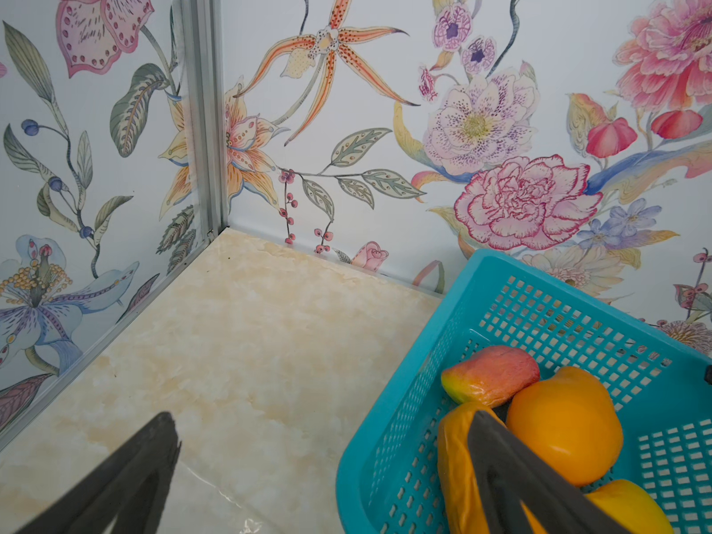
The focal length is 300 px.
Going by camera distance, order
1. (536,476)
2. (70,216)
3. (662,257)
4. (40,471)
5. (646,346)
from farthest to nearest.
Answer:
(662,257), (646,346), (70,216), (40,471), (536,476)

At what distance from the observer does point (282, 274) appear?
432 mm

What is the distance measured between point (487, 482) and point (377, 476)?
17.2 centimetres

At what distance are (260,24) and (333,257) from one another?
31.9 centimetres

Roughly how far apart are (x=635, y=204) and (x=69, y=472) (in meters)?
0.622

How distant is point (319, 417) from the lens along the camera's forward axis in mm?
299

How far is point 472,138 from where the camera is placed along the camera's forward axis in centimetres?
37.8

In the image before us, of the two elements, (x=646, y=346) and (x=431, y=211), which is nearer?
(x=646, y=346)

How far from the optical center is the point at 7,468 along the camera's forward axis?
20.5cm

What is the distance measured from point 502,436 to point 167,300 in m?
0.383

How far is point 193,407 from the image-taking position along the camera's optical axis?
27.2 centimetres

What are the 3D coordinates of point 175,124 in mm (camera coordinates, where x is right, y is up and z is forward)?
(-238, 175, 364)

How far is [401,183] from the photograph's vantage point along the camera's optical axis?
0.422 meters

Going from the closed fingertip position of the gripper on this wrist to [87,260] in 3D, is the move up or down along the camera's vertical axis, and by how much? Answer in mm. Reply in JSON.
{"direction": "up", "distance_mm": 55}

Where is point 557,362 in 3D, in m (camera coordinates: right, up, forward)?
(0.241, -0.108, 0.396)

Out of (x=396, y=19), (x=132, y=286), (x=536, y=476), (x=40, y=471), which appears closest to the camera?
(x=536, y=476)

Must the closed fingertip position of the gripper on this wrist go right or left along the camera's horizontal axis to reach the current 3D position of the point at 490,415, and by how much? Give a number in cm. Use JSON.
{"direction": "right", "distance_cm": 5.0}

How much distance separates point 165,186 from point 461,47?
0.391 metres

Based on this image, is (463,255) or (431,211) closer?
(431,211)

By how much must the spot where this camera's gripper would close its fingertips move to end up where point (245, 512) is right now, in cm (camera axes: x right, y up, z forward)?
(-7.7, -13.2, 13.4)

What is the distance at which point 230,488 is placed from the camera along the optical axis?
237 mm

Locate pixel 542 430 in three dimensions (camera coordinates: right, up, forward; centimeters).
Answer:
(16.4, -13.6, 29.0)

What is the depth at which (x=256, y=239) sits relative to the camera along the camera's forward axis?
47.5 cm

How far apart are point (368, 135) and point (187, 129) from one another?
0.819ft

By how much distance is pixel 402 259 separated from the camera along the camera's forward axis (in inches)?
19.43

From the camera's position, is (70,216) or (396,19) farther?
(396,19)

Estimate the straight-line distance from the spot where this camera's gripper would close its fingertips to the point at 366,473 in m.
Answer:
0.124
